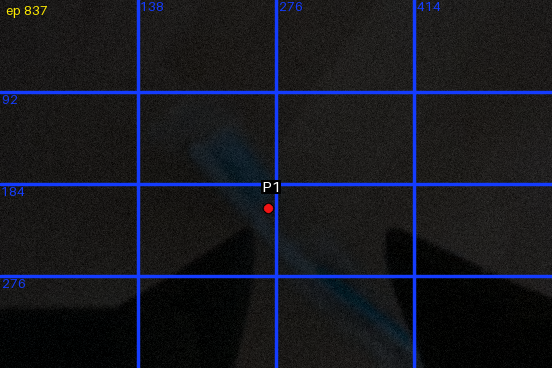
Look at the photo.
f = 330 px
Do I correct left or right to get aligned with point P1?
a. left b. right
a
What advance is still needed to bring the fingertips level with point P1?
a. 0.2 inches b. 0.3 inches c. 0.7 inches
c
